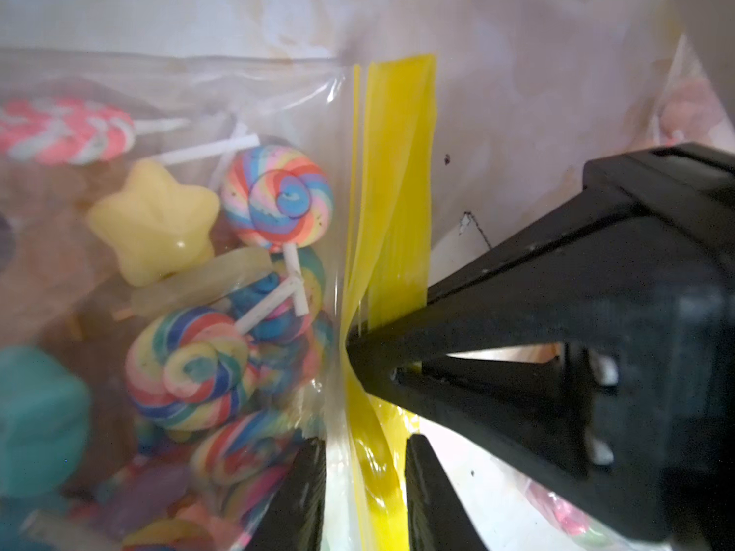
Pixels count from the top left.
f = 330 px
Prompt: distance left right from fingers to the ziploc bag seen at <117, 227> in centimetres? Round it.
Response: 5 to the left

Prompt: In which direction and by how much should the end effector translate sideways to align with the yellow star sweet in centimetres? Round it.
Response: 4 to the left

Prompt: State the up/down offset of the yellow star sweet from the gripper's pointing line in the gripper frame. Give it in centimetres. Round it.
Response: 7 up

Prompt: In the picture from the camera on the wrist, what's the up/down difference between the ziploc bag seen at <117, 227> and the gripper's direction line in centimetres? Round it.
Response: 7 up

